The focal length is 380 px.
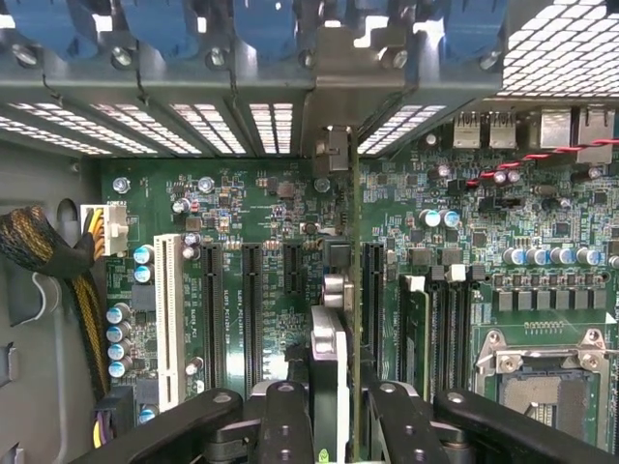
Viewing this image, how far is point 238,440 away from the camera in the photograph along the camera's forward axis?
0.096 m

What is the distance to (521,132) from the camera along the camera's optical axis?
184 mm

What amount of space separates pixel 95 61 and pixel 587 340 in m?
0.254

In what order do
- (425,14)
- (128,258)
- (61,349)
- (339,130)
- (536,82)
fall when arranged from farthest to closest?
(128,258) > (61,349) > (536,82) > (339,130) > (425,14)

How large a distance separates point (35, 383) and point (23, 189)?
7.7 cm

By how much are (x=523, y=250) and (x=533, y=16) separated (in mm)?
134

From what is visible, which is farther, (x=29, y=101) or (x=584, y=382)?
(x=584, y=382)

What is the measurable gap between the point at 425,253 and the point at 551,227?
0.236 feet

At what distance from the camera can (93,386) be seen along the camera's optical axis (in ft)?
0.625

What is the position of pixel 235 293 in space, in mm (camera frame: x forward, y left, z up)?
(196, 37, -29)

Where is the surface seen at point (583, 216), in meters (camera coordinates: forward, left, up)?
(0.203, -0.148, 0.011)

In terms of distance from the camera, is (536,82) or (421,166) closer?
(536,82)

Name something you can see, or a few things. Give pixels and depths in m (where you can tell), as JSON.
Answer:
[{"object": "slot covers", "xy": [203, 116], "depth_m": 0.112}, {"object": "motherboard", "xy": [242, 203], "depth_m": 0.194}, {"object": "gpu", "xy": [337, 319]}, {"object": "bracket", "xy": [332, 150], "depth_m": 0.122}, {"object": "empty CPU socket", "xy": [546, 382], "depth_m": 0.205}]

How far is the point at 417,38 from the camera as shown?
0.278ft

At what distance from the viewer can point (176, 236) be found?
18.4 centimetres

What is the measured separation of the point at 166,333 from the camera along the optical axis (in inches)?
7.33

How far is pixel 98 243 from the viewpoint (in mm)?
162

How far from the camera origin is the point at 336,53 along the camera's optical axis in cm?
8.4
